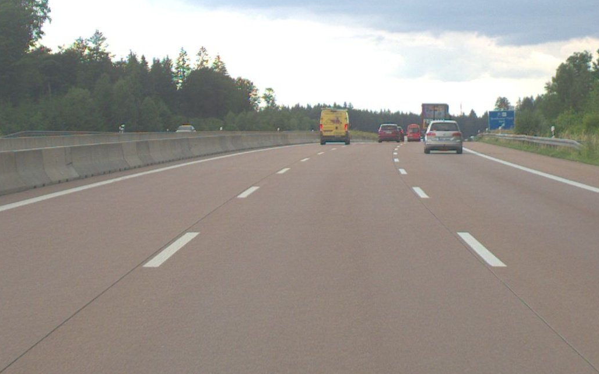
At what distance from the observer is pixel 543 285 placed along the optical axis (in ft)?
59.0

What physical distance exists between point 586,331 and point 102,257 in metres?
7.94

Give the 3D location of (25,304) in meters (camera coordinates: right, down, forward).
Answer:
(-2.17, 0.93, 15.96)

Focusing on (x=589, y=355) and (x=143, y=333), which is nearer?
(x=589, y=355)

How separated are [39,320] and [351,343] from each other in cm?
259

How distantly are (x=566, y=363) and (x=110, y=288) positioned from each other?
6.13m

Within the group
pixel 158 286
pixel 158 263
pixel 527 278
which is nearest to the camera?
pixel 158 286

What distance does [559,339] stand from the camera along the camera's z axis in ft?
44.9

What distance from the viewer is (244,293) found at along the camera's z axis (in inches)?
670

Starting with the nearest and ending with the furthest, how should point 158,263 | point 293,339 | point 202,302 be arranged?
point 293,339
point 202,302
point 158,263

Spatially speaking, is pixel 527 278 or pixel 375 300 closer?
pixel 375 300

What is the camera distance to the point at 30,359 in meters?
12.4

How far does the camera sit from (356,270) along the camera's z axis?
64.1 ft

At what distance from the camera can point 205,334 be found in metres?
13.9

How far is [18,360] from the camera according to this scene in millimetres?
12289

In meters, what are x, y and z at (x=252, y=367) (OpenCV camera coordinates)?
(-0.28, 1.08, 12.05)

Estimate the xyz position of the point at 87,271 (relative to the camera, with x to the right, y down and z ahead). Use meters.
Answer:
(-2.01, 0.80, 19.02)

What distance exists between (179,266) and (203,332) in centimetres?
611

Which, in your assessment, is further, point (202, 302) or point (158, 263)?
point (158, 263)

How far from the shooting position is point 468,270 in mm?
19635

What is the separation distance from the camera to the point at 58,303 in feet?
53.0

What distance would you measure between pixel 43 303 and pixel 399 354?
437cm

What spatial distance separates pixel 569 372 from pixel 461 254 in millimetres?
10157
